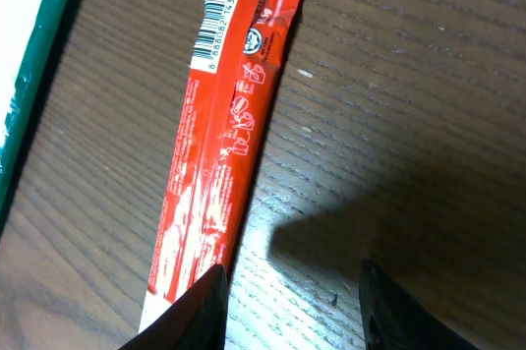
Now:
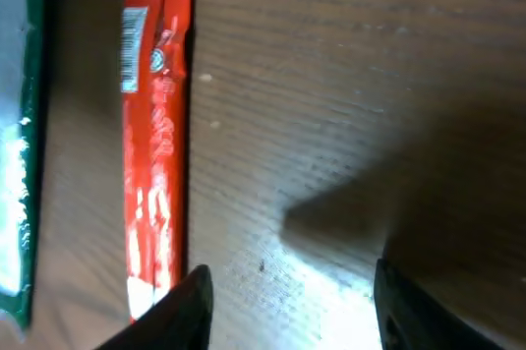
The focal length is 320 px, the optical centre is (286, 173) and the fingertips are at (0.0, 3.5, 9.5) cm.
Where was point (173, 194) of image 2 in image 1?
[235, 204]
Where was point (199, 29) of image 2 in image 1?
[305, 16]
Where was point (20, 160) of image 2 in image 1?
[2, 125]
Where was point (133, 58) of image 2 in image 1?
[217, 33]
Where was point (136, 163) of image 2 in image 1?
[190, 159]
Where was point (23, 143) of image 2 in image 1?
[11, 105]
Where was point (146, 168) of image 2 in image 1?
[204, 168]
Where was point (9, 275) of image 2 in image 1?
out of view
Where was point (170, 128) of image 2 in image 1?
[249, 126]
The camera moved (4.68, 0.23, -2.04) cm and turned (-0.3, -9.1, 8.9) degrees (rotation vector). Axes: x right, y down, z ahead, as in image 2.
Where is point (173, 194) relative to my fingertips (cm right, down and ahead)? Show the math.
Same point in image 1: (235, 204)
Lens distortion: small
Without the rotation = (235, 204) rotated by (0.3, 9.1, -8.9) degrees = (291, 205)
Shift in x = 291 - 173 = 118 px
Pixels from centre = 291 - 286 = 5 px
Depth = (focal length * move right - pixels from centre * move ahead) / shift = (320 * 4.68 - 5 * (-2.04)) / 118 = (1497.6 - (-10.2)) / 118 = 1507.8 / 118 = 12.8 cm
Right of the camera = (x - centre x) * depth / focal length = (173 - 286) * 12.8 / 320 = -4.5 cm
Down from the camera = (y - centre y) * depth / focal length = (194 - 173) * 12.8 / 320 = 0.8 cm
Offset = (right, down, depth) - fingertips = (-4.5, 0.8, 12.8) - (0.0, 3.5, 9.5) = (-4.5, -2.7, 3.3) cm
Between the fingers? no
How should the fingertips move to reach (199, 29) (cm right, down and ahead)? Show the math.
Same point in image 1: (305, 16)
Lens distortion: small
Without the rotation = (305, 16) rotated by (0.3, 9.1, -8.9) degrees = (331, 6)
Shift in x = 331 - 199 = 132 px
Pixels from centre = 331 - 286 = 45 px
Depth = (focal length * move right - pixels from centre * move ahead) / shift = (320 * 4.68 - 45 * (-2.04)) / 132 = (1497.6 - (-91.8)) / 132 = 1589.4 / 132 = 12.0 cm
Right of the camera = (x - centre x) * depth / focal length = (199 - 286) * 12.0 / 320 = -3.3 cm
Down from the camera = (y - centre y) * depth / focal length = (29 - 173) * 12.0 / 320 = -5.4 cm
Offset = (right, down, depth) - fingertips = (-3.3, -5.4, 12.0) - (0.0, 3.5, 9.5) = (-3.3, -8.9, 2.5) cm
Between the fingers? no
